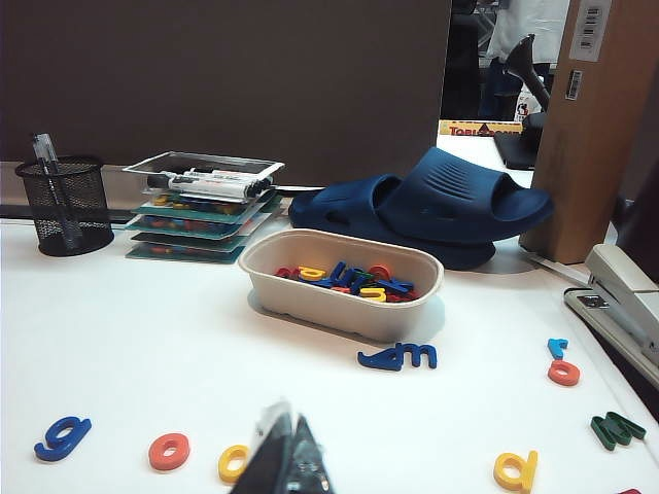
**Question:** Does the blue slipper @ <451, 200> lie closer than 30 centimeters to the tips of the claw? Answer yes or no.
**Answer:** no

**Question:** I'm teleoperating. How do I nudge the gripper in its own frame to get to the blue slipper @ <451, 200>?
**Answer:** right: 12.6 centimeters, down: 14.1 centimeters, forward: 39.7 centimeters

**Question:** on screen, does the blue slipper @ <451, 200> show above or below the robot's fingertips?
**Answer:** above

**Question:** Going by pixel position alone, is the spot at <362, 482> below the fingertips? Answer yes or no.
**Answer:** yes

